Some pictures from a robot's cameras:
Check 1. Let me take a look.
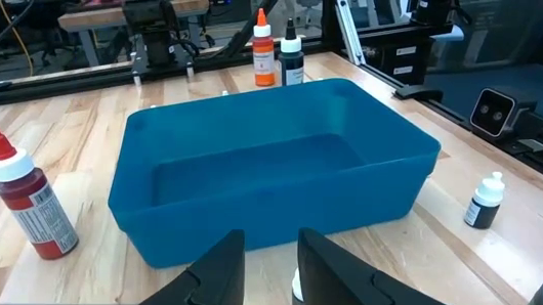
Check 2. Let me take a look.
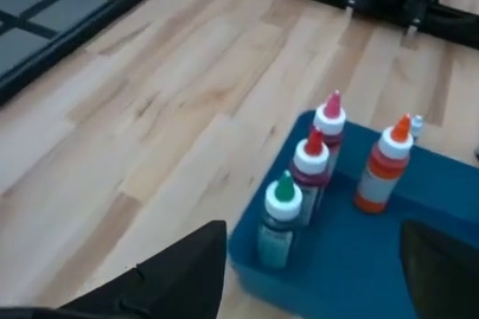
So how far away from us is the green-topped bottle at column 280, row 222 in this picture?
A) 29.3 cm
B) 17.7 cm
A) 29.3 cm
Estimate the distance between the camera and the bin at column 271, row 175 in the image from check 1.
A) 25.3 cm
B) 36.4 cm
B) 36.4 cm
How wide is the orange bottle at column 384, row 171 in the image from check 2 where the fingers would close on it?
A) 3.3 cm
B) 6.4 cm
A) 3.3 cm
